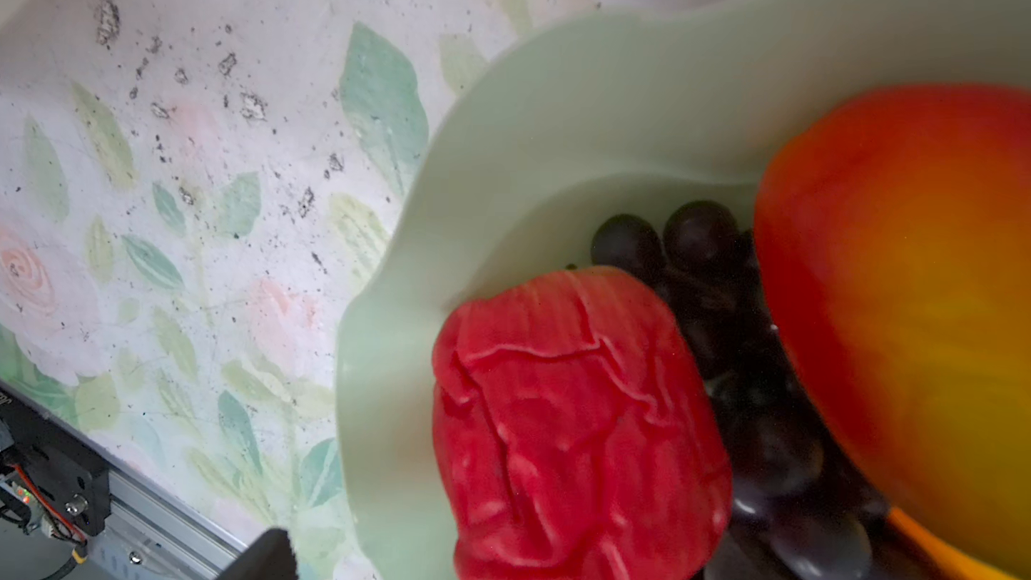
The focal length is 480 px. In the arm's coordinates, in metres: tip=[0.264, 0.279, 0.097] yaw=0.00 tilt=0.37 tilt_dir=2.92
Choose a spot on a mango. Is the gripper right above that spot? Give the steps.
Mango: pixel (982, 347)
Where the gripper would land: (498, 556)
Offset right in the image ≈ 0.064 m
Offset up in the image ≈ 0.052 m
Image right, in the arm's axes = (cos(yaw), sin(yaw)) = (cos(0.00), sin(0.00)) = (1.000, 0.000)
Image up, in the arm's axes = (-sin(yaw), cos(yaw)) = (0.000, 1.000)
Move = offset right × image right + offset up × image up = 0.064 × (1.000, 0.000) + 0.052 × (0.000, 1.000) = (0.064, 0.052) m
Target = tip + move = (0.264, 0.279) + (0.064, 0.052) = (0.328, 0.331) m
Distance to move = √(0.064² + 0.052²) = 0.082 m
Lined up (within 0.02 m)? 0.082 ≥ 0.02, so no
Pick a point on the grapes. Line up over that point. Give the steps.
Grapes: pixel (765, 444)
Where the gripper would land: (498, 556)
Offset right in the image ≈ 0.049 m
Offset up in the image ≈ 0.013 m
Image right, in the arm's axes = (cos(yaw), sin(yaw)) = (cos(0.00), sin(0.00)) = (1.000, 0.000)
Image up, in the arm's axes = (-sin(yaw), cos(yaw)) = (0.000, 1.000)
Move = offset right × image right + offset up × image up = 0.049 × (1.000, 0.000) + 0.013 × (0.000, 1.000) = (0.049, 0.013) m
Target = tip + move = (0.264, 0.279) + (0.049, 0.013) = (0.313, 0.292) m
Distance to move = √(0.049² + 0.013²) = 0.051 m
Already lined up (within 0.02 m)? 0.051 ≥ 0.02, so no
